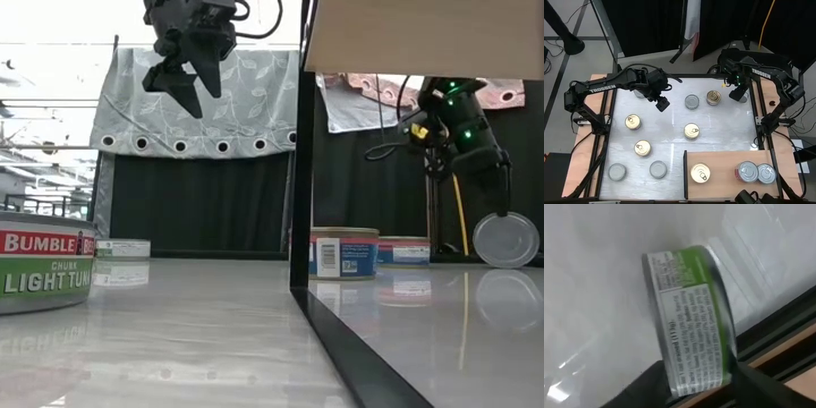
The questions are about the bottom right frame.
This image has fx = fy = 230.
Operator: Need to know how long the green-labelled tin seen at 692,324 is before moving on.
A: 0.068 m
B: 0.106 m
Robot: A
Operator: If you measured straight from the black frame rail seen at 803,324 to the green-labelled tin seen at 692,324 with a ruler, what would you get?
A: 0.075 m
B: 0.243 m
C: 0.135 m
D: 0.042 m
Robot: C
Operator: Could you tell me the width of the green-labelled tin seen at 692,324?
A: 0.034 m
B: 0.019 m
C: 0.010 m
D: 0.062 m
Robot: A
